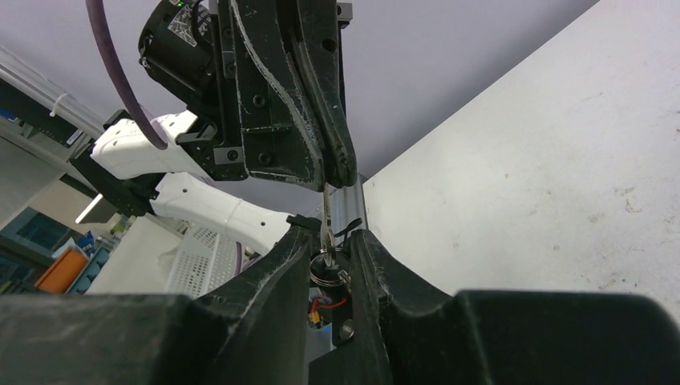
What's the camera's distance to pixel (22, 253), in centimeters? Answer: 243.0
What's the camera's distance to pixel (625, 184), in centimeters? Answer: 35.9
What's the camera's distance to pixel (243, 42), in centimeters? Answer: 17.7
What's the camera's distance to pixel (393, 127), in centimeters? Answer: 73.3
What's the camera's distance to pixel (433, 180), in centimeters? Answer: 59.4
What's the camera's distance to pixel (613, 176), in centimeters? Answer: 37.3
